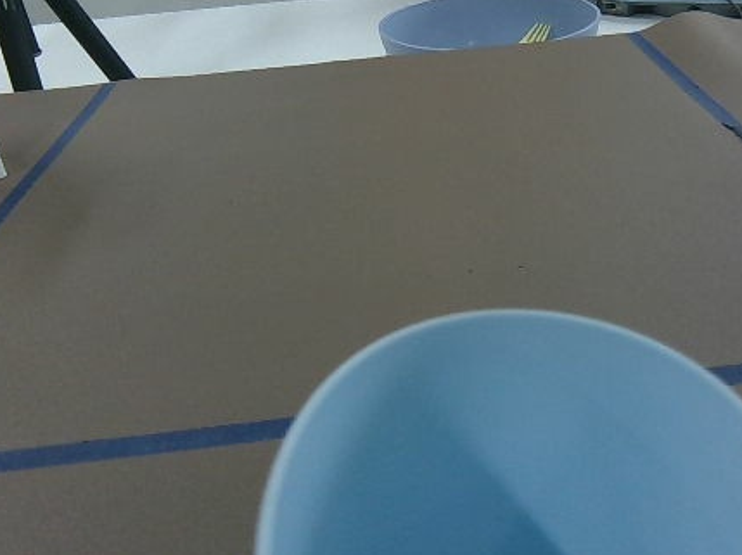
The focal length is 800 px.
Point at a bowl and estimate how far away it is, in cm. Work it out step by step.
Pixel: (474, 19)
Endpoints: (379, 30), (596, 7)
Size in the image = sqrt((596 - 379)^2 + (30 - 7)^2) = 218 px
Physical size ≈ 19.7 cm
Distance from the camera = focal length * physical size / size in the image = 800 * 19.7 / 218 = 72.3 cm
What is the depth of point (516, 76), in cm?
55.7
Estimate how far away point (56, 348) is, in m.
0.32
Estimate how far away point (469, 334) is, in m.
0.17
